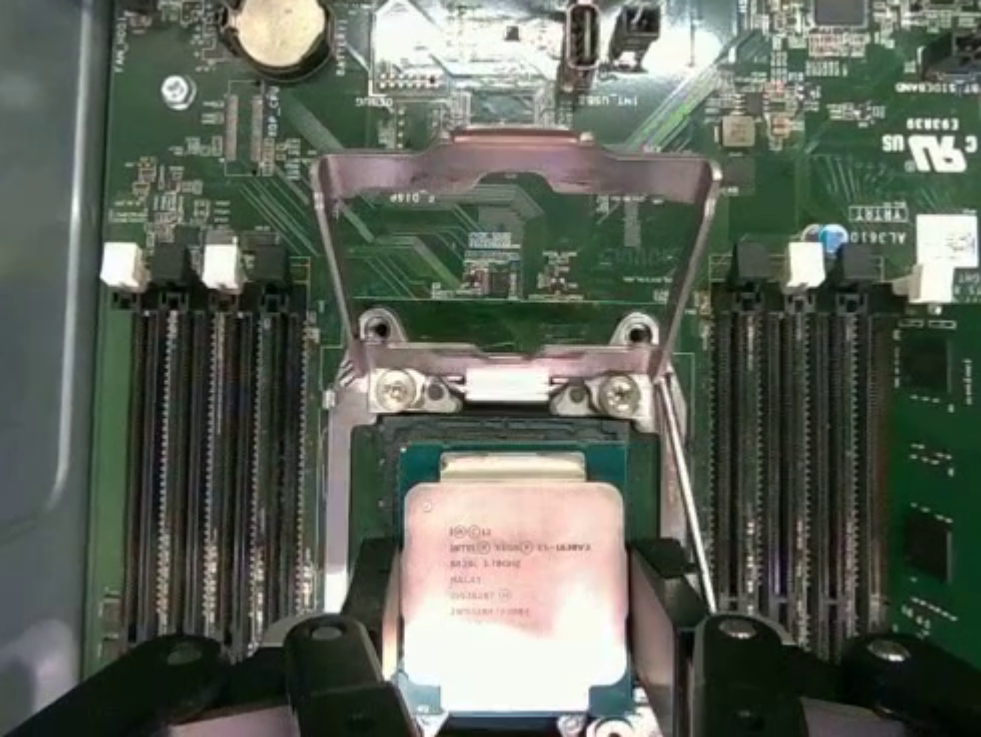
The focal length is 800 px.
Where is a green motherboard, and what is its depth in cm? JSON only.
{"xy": [893, 85], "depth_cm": 17.3}
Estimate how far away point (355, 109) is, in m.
0.18
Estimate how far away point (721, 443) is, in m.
0.17
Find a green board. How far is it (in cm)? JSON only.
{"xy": [785, 75], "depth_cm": 17.4}
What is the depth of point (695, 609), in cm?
12.2
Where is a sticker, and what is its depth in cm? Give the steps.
Location: (945, 235)
Edges: (917, 241), (977, 241)
Span in the image = 977 - 917 = 60 px
Real span ≈ 1.3 cm
Distance from the camera = focal length × real span / span in the image = 800 × 1.3 / 60 = 17.3 cm
